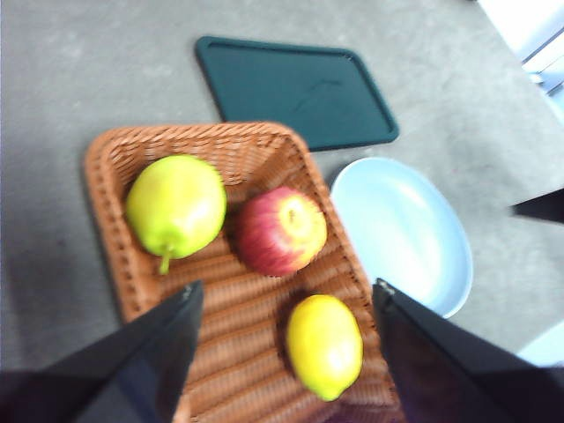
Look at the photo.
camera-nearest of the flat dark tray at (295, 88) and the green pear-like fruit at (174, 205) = The green pear-like fruit
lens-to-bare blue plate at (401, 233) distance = 0.49 m
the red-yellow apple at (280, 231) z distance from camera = 0.31 m
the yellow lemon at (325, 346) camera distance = 0.30 m
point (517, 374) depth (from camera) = 0.06 m
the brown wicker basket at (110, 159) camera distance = 0.30 m
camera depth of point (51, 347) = 0.28 m
